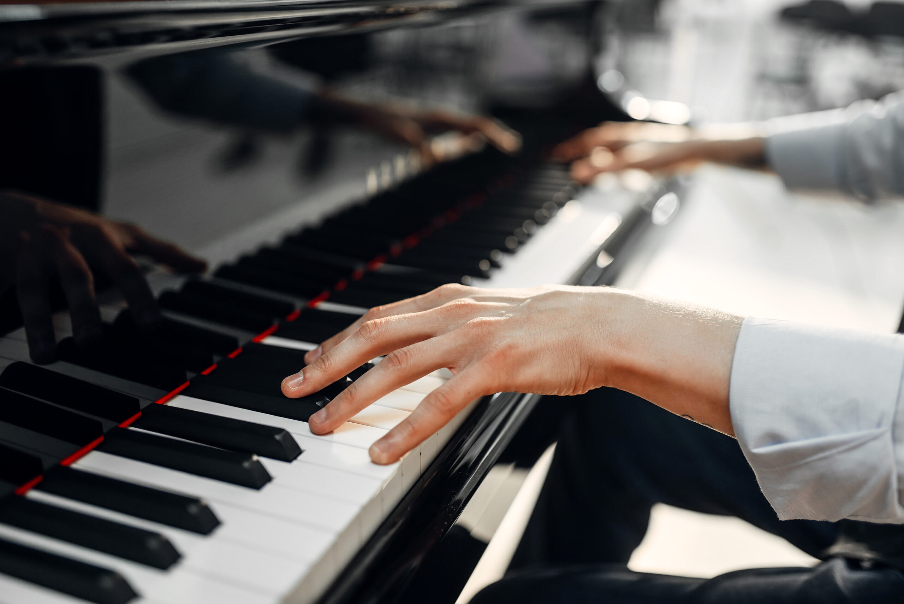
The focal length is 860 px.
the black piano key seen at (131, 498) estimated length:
8.6 centimeters
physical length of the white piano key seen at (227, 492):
14.0 centimeters
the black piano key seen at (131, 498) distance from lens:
41.2 centimeters
